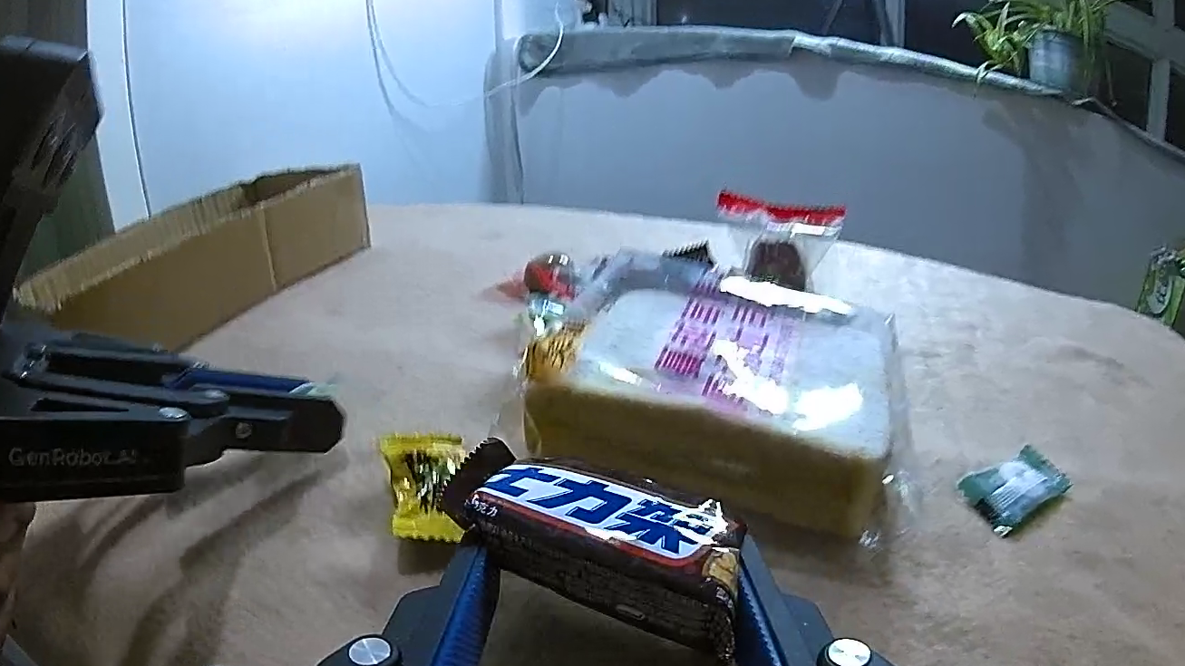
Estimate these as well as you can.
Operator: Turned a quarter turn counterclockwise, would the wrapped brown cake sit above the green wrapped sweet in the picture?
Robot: no
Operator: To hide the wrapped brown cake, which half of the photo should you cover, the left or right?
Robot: right
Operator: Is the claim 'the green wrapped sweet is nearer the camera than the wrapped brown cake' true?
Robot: yes
